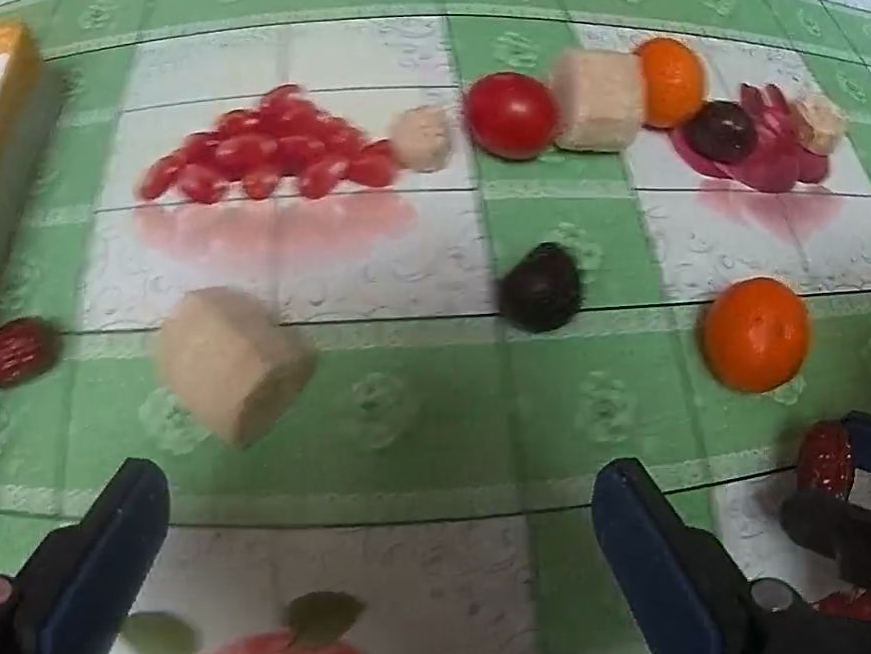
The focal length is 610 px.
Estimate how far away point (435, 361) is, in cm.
17.7
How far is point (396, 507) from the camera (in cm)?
15.8
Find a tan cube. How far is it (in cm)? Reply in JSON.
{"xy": [235, 369], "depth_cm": 14.6}
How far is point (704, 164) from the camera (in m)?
0.211
